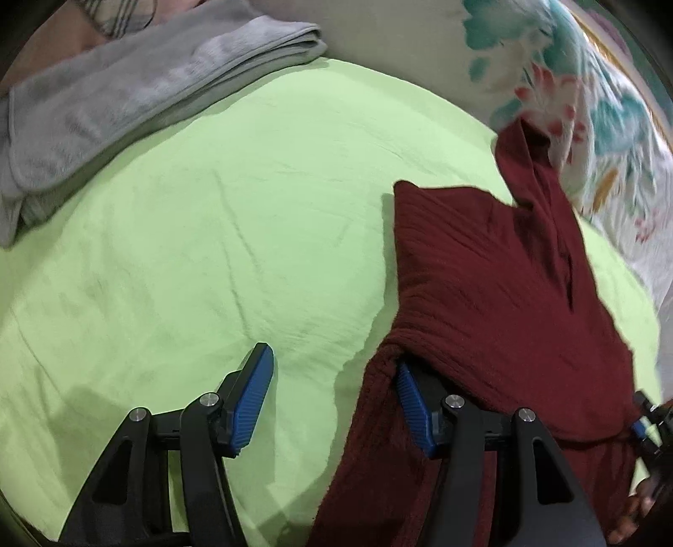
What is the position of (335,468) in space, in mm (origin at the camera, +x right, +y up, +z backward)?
(2, -100, -115)

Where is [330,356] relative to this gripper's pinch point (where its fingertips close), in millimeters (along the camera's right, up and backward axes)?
(0, -7, -14)

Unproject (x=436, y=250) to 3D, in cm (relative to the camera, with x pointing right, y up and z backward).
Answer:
(6.7, 2.1, -15.3)

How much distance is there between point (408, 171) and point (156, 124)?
250mm

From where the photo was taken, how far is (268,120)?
22.7cm

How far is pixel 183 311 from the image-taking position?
0.442 feet

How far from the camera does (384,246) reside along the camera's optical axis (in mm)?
190

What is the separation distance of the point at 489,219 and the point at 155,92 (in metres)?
0.340

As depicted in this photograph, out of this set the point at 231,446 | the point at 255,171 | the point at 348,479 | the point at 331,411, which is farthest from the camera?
the point at 255,171

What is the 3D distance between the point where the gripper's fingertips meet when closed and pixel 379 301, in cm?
5.5

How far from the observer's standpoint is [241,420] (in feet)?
0.243

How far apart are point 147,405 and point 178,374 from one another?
0.027m

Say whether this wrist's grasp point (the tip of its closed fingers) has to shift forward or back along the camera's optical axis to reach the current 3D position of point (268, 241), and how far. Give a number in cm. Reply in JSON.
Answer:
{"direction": "forward", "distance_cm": 3.9}

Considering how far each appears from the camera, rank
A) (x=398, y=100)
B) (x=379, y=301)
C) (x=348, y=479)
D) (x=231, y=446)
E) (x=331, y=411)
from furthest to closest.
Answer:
(x=398, y=100) > (x=379, y=301) > (x=331, y=411) > (x=348, y=479) > (x=231, y=446)

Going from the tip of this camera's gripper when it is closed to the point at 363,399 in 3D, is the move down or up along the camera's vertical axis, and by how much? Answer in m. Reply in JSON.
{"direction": "down", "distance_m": 0.021}

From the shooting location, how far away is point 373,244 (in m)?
0.188

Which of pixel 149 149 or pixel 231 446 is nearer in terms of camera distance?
pixel 231 446

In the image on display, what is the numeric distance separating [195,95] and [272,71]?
0.121 metres

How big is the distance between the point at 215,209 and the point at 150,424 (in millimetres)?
150

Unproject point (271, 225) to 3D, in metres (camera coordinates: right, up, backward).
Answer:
(-0.041, 0.040, -0.176)

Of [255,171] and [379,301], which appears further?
[255,171]

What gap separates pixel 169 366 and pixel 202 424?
2.93 inches

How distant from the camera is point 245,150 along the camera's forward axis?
0.204 m

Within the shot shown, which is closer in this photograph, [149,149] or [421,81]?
[149,149]

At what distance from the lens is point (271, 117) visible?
0.229 metres

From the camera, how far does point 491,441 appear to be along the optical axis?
2.42 inches

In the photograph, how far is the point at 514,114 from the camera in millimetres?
287
